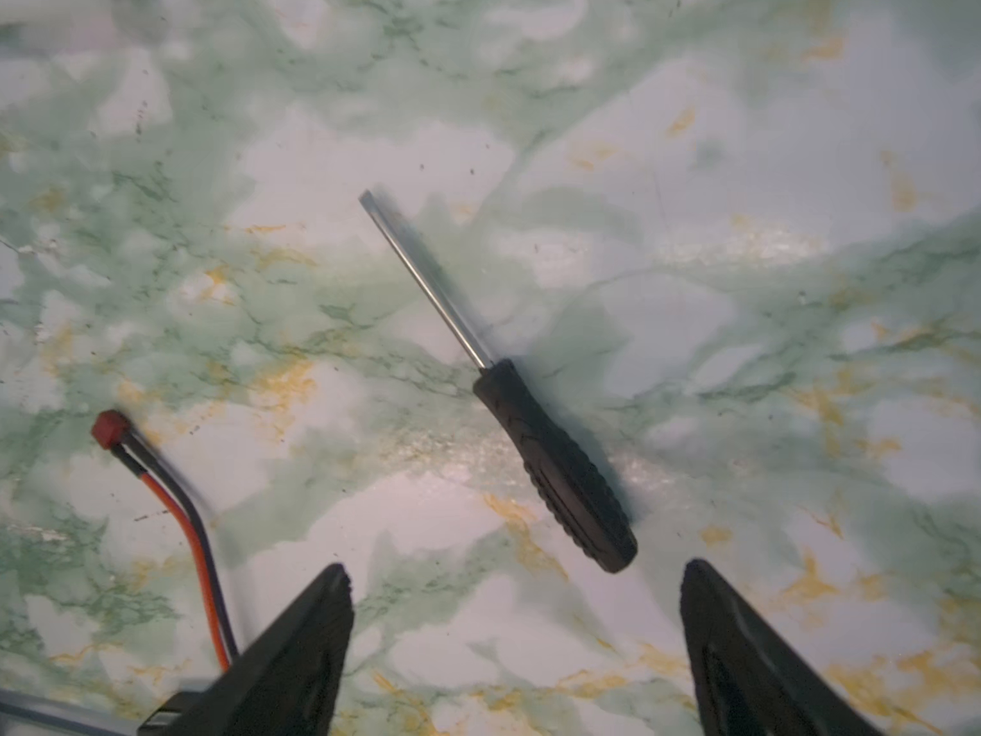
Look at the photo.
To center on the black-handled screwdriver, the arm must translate right.
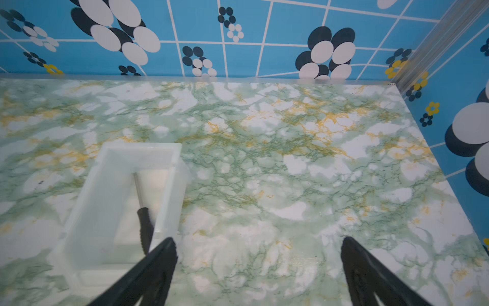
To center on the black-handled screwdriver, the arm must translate left.
